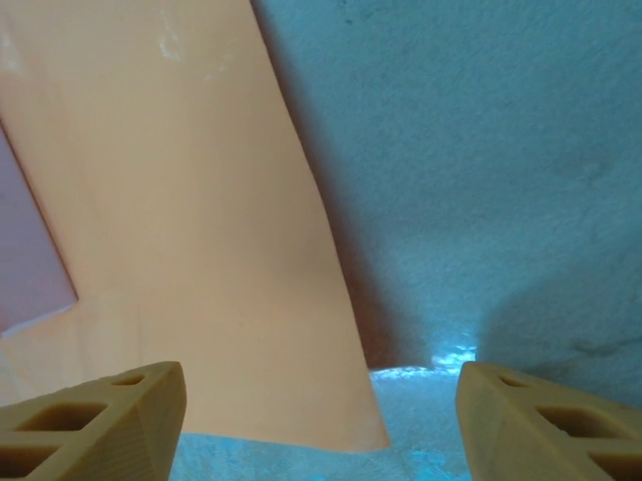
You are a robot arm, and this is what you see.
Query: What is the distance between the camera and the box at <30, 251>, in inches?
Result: 8.2
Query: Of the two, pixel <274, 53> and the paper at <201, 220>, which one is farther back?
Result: paper at <201, 220>
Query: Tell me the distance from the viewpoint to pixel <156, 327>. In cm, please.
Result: 18.2
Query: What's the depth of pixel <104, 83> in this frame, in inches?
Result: 6.1
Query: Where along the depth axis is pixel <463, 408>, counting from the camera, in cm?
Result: 9.1
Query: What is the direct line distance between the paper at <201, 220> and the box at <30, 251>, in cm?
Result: 12.8
